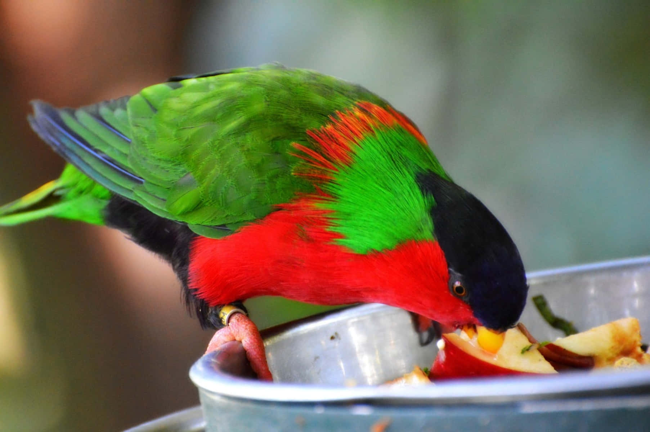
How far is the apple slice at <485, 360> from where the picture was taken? 28.3 cm.
